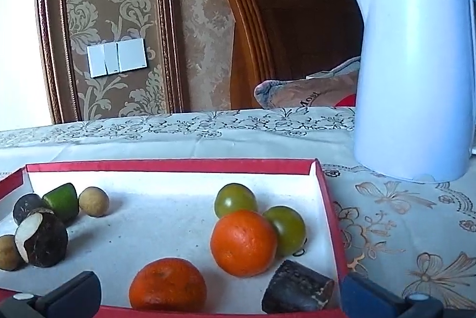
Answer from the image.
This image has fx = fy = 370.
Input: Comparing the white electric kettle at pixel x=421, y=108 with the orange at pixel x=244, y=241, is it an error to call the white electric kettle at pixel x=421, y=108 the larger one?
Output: No.
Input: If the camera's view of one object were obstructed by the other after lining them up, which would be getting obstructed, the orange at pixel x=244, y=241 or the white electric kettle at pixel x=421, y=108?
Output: The white electric kettle.
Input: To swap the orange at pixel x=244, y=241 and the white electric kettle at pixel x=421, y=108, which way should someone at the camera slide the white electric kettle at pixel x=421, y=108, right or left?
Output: Left.
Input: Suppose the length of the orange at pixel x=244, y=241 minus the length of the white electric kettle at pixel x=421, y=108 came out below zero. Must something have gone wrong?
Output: No.
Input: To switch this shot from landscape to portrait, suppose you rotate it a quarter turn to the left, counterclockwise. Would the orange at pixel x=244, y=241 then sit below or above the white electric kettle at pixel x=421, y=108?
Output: Below.
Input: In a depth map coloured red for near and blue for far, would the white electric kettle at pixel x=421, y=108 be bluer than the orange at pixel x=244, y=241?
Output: Yes.
